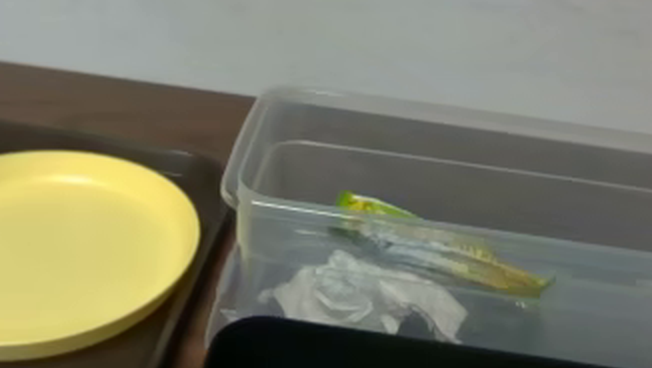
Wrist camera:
Seen from the camera, the surface at <413, 253> lies at a depth of 31 centimeters.
Looking through the camera, the surface at <533, 15> is about 55 centimeters away.
A string stretched from the surface at <413, 253> to the surface at <415, 223> would measure 2 centimeters.
